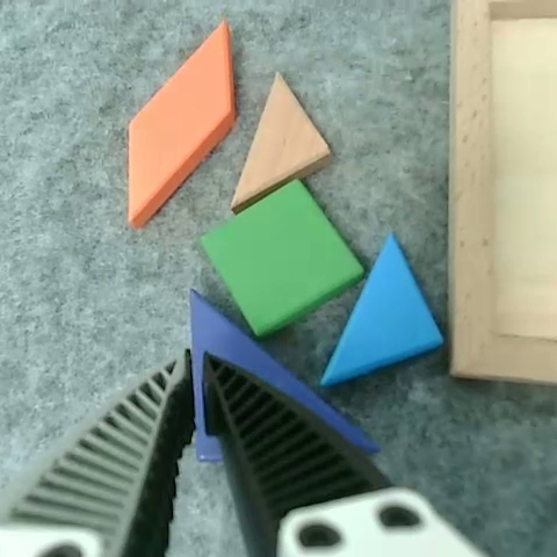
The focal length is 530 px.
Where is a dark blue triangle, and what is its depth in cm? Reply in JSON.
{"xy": [217, 331], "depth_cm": 13.8}
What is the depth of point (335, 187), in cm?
16.6
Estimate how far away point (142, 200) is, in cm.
16.4
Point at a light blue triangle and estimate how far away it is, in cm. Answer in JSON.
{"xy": [382, 319], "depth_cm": 13.7}
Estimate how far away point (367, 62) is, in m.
0.171
